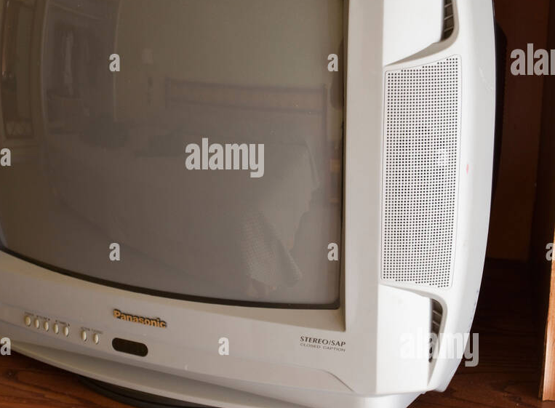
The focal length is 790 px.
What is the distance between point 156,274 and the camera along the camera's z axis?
3.28 ft

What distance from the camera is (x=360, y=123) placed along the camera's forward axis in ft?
2.80

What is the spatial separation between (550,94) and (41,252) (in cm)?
79

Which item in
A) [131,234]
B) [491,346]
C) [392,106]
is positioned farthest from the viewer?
[491,346]

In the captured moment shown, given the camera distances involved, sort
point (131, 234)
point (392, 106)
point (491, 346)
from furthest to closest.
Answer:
point (491, 346) > point (131, 234) > point (392, 106)

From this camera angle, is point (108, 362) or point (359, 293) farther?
point (108, 362)

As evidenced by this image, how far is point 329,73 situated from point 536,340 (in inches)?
22.7

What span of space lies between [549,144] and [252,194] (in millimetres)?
486

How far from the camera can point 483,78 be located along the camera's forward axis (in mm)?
874

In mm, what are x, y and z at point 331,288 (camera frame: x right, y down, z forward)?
(63, 100, 938)

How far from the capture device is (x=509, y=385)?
108 centimetres

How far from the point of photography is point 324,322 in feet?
3.07

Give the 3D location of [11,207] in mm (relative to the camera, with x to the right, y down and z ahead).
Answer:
(-372, 5, 1078)

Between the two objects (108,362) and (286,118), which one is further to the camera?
(108,362)

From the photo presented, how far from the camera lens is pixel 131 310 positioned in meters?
1.01

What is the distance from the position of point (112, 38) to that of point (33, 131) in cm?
18

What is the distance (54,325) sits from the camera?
1066mm

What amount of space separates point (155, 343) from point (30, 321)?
0.20 meters

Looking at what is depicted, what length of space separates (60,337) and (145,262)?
18 centimetres

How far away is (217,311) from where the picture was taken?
970mm

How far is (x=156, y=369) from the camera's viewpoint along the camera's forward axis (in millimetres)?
1030

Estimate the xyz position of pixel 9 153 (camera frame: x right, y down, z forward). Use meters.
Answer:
(-0.36, -0.07, 1.05)
